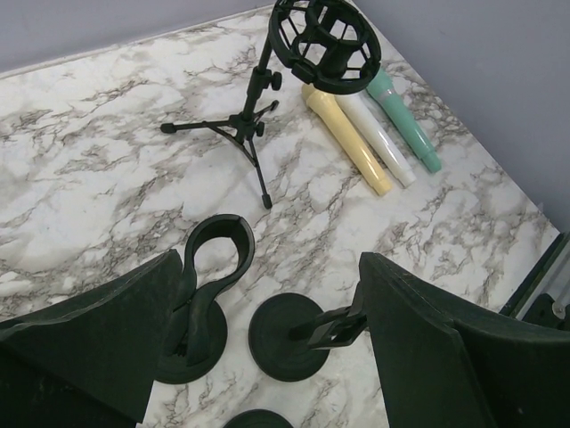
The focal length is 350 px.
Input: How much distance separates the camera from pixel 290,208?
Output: 53.0 cm.
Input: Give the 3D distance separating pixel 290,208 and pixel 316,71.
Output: 28.9 cm.
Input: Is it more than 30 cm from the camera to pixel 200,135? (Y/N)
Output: Y.
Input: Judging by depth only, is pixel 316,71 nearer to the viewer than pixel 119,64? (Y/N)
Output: Y.
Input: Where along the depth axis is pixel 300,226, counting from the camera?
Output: 52.2 cm.
